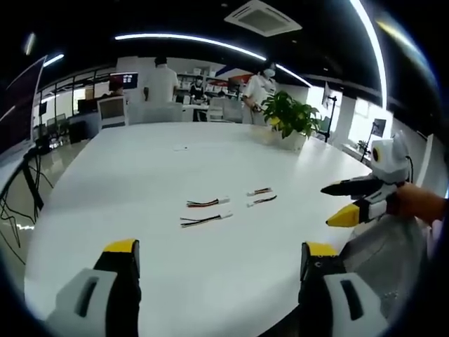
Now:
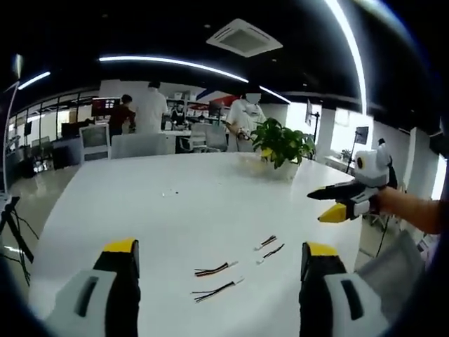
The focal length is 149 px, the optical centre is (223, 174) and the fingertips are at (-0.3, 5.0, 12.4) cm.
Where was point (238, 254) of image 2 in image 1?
[230, 194]
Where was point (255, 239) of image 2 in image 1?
[250, 186]
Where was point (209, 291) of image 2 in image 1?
[196, 220]
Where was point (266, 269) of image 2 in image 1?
[255, 213]
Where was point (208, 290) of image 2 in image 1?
[195, 218]
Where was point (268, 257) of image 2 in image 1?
[259, 203]
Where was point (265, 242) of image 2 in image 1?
[259, 191]
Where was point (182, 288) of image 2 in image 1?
[173, 214]
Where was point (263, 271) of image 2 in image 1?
[252, 213]
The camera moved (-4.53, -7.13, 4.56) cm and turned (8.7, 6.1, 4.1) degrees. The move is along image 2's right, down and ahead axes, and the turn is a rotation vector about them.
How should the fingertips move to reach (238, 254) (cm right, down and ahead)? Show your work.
Same point in image 1: (230, 194)
Lens distortion: too large to triangulate
Estimated depth ≈ 28.7 cm
Right of the camera ≈ 3.1 cm
Down from the camera ≈ 17.3 cm
Offset = (right, down, depth) - fingertips = (3.1, 17.3, 28.7) - (-0.3, 5.0, 12.4) = (3.4, 12.3, 16.3) cm
Is that point where the fingertips would close? no
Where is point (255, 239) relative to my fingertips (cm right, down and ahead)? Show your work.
Same point in image 1: (250, 186)
Lens distortion: too large to triangulate
Estimated depth ≈ 34.0 cm
Right of the camera ≈ 8.0 cm
Down from the camera ≈ 16.0 cm
Offset = (right, down, depth) - fingertips = (8.0, 16.0, 34.0) - (-0.3, 5.0, 12.4) = (8.3, 11.0, 21.6) cm
Is that point where the fingertips would close? no
